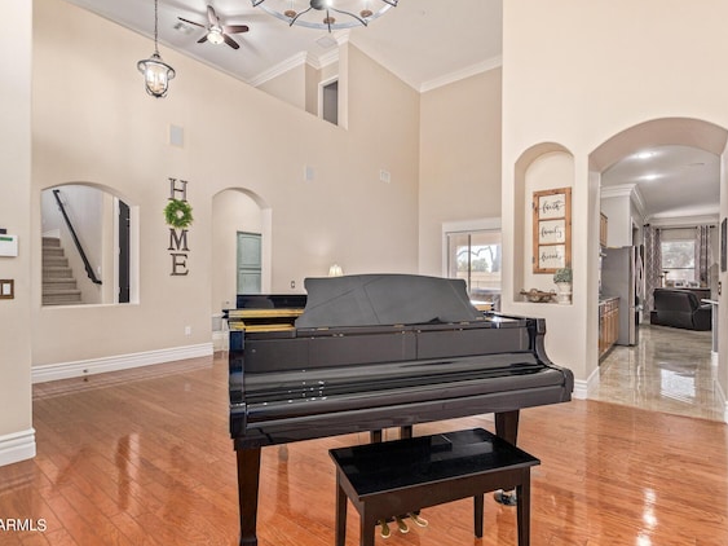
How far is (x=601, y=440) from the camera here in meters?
2.91

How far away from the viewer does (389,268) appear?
880cm

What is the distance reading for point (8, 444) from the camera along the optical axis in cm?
249

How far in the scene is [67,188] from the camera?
7274 mm

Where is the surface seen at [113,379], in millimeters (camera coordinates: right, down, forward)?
(-2743, 1168, 4470)

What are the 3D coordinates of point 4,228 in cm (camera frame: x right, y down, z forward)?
(-216, -27, 247)

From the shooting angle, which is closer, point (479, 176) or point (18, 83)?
point (18, 83)

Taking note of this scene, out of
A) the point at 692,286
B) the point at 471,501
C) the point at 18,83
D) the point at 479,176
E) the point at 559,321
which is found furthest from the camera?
the point at 692,286

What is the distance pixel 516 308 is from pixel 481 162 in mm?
5067

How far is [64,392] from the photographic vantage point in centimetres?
398

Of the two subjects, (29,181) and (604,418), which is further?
(604,418)

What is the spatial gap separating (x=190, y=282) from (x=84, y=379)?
5.50 feet

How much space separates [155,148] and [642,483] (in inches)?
231

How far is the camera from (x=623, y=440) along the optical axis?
114 inches

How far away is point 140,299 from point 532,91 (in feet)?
17.0

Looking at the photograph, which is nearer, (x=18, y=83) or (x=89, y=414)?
(x=18, y=83)

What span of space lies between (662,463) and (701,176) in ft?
23.0

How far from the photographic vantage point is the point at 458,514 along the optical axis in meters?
2.02

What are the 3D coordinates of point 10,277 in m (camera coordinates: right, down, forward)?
(-2.15, 0.03, 2.50)

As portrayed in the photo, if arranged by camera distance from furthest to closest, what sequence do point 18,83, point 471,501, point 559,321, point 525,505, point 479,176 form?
point 479,176
point 559,321
point 18,83
point 471,501
point 525,505

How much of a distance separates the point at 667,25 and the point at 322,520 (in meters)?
4.70

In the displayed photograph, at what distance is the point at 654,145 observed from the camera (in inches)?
161

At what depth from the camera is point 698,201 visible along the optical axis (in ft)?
31.8
